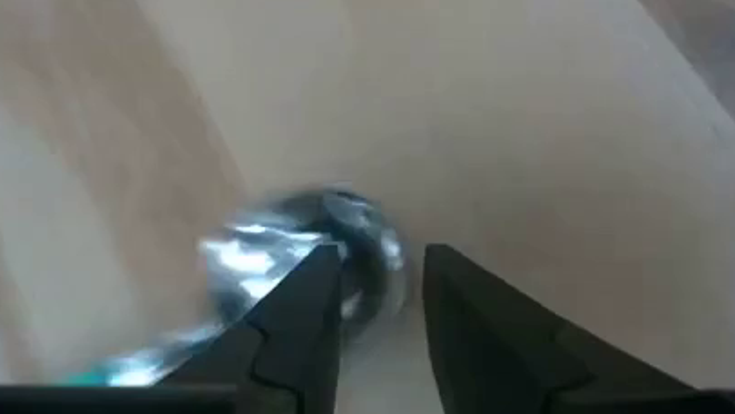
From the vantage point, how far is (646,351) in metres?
0.10

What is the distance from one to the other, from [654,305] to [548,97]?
4.0 centimetres

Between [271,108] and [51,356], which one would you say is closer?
[271,108]

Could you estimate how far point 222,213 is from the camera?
0.458 feet

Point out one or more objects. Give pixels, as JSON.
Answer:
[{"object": "teal-handled spoon", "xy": [294, 251]}]

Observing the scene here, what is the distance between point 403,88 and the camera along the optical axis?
121mm

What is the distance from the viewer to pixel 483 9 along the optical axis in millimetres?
114

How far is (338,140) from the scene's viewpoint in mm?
127

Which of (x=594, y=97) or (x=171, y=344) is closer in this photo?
(x=594, y=97)

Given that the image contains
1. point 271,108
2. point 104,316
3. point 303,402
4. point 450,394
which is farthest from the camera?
point 104,316

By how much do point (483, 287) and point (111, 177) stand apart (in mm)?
110

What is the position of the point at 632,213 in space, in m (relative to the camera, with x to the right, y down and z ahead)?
(0.045, 0.001, 0.105)

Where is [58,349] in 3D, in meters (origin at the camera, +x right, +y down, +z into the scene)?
(-0.088, 0.041, 0.164)

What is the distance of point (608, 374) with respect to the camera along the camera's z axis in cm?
6.5

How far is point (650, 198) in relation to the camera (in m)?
0.10

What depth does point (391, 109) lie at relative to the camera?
0.400 feet

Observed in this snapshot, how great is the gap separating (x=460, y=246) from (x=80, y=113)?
0.369 feet
